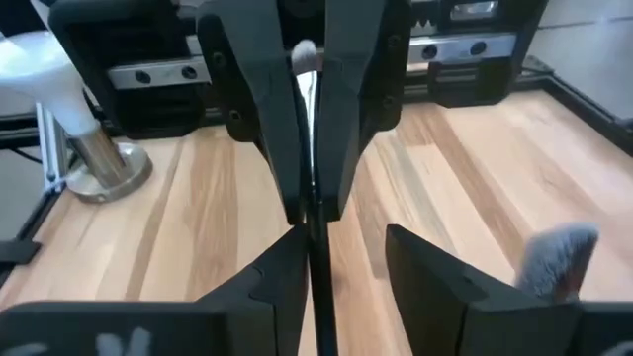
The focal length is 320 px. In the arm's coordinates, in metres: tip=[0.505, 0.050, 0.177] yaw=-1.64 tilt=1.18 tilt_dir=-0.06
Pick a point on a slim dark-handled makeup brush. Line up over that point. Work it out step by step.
Slim dark-handled makeup brush: pixel (314, 110)
Where the gripper would land: (348, 233)
Gap right in the picture ≈ -0.011 m
Gap up in the picture ≈ 0.023 m
Picture right, in the arm's axes = (cos(yaw), sin(yaw)) = (cos(-1.64), sin(-1.64)) = (-0.069, -0.998)
Picture up, in the arm's axes = (-sin(yaw), cos(yaw)) = (0.998, -0.069)
Move = gap right * picture right + gap up * picture up = -0.011 * (-0.069, -0.998) + 0.023 * (0.998, -0.069) = (0.024, 0.009) m
New position = tip + move = (0.505, 0.050) + (0.024, 0.009) = (0.529, 0.059) m
Length of the move = sqrt(0.024^2 + 0.009^2) = 0.026 m
Lined up before moving (within 0.02 m)? 0.026 >= 0.02, so no
